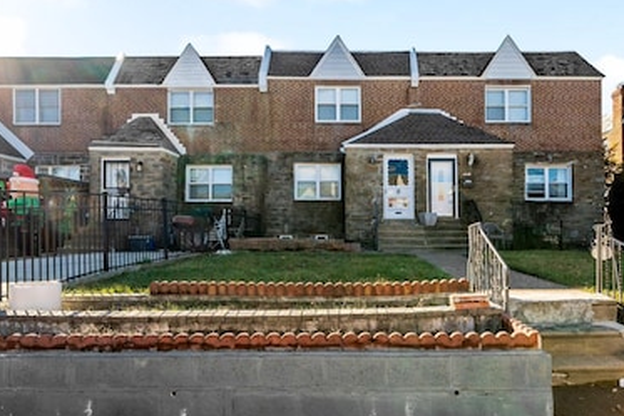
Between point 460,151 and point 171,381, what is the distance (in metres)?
16.3

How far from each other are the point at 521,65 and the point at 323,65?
26.9ft

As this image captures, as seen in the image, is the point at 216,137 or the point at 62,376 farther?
the point at 216,137

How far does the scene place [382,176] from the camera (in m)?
18.9

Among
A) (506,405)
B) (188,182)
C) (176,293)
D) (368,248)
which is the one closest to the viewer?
(506,405)

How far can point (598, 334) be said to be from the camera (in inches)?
204

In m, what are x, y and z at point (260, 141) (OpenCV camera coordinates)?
(-2.06, -2.72, 22.15)

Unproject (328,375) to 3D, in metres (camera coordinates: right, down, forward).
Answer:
(0.13, 1.27, 3.88)

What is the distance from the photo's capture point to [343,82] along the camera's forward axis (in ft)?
72.4

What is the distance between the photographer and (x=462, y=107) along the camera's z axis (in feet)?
70.8

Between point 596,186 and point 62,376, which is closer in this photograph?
point 62,376

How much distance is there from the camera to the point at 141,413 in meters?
3.97

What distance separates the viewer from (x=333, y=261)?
1195cm

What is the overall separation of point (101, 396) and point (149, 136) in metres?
17.9

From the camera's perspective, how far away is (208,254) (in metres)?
14.0

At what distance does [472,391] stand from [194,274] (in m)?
6.58

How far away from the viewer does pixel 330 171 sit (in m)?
21.3

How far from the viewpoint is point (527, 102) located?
21.3 metres

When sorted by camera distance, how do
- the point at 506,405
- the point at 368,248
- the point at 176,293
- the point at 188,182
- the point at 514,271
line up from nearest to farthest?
1. the point at 506,405
2. the point at 176,293
3. the point at 514,271
4. the point at 368,248
5. the point at 188,182

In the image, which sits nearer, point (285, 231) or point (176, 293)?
point (176, 293)

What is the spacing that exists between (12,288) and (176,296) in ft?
5.56

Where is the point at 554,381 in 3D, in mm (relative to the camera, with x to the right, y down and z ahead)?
(2394, 1714, 4821)

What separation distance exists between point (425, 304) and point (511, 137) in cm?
1692
